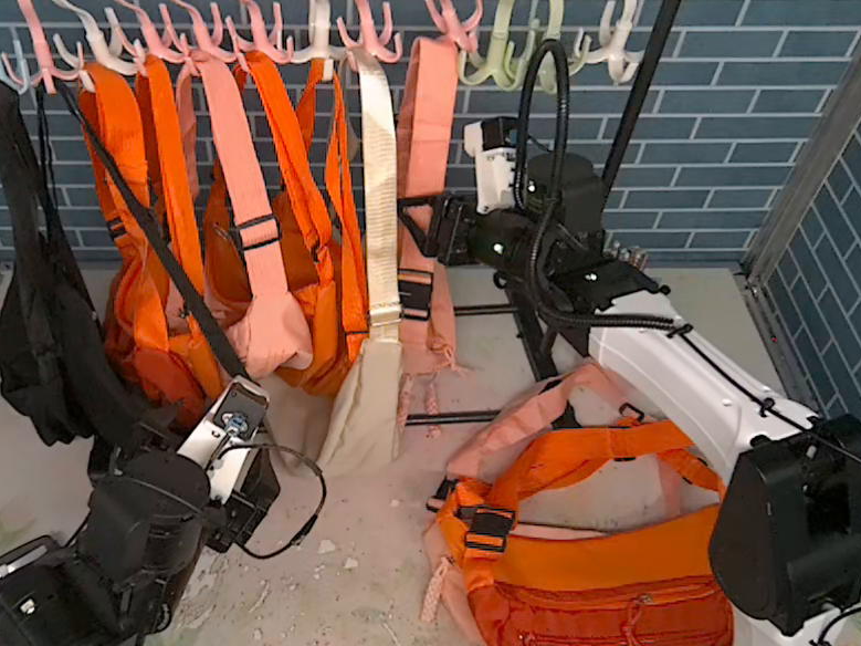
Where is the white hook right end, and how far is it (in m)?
(615, 49), 0.769 m
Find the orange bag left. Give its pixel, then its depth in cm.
(159, 331), 88.2 cm
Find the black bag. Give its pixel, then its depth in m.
(54, 371), 0.838 m
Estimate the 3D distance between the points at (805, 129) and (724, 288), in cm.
25.2
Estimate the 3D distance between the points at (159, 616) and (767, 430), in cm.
42.6
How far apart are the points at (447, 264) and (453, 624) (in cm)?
39.1
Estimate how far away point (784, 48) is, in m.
1.003
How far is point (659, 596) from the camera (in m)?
0.839
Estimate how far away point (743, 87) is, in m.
1.037
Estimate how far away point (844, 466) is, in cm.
52.7
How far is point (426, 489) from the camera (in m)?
1.002
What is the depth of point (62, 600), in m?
0.512
